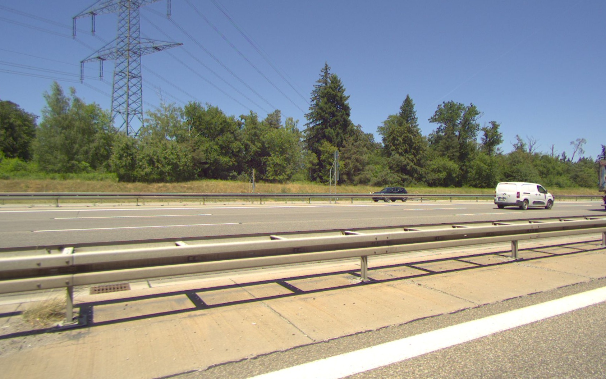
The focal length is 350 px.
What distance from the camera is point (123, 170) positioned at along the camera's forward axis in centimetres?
5182

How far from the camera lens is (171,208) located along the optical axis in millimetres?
16636

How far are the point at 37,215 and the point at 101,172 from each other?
147 ft

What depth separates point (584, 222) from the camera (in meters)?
8.45

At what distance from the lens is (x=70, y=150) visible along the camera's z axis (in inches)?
2217

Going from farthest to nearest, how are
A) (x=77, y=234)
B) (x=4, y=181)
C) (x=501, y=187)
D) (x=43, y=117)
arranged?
1. (x=43, y=117)
2. (x=4, y=181)
3. (x=501, y=187)
4. (x=77, y=234)

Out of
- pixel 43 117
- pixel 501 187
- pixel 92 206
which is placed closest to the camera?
pixel 92 206

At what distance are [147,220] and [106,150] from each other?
57.2 meters

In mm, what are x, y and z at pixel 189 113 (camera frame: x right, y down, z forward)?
(-21647, -14079, 66909)

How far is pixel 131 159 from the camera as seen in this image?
5215 cm

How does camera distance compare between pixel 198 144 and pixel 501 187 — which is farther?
pixel 198 144

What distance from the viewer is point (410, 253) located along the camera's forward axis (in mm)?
7497

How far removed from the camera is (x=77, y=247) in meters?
7.39

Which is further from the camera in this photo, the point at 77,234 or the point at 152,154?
the point at 152,154

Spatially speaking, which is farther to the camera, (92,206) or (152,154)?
(152,154)

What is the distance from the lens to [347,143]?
78707 millimetres

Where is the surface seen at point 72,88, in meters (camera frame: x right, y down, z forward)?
(-36.77, -15.38, 55.03)

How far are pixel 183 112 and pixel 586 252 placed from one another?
72.3 m

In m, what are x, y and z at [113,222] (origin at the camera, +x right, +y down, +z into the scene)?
(-6.18, 1.02, 11.39)

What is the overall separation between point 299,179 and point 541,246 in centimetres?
6831

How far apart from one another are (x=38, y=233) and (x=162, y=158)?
47.2 m

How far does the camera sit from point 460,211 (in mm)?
18612

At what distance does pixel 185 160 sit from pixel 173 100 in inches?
564
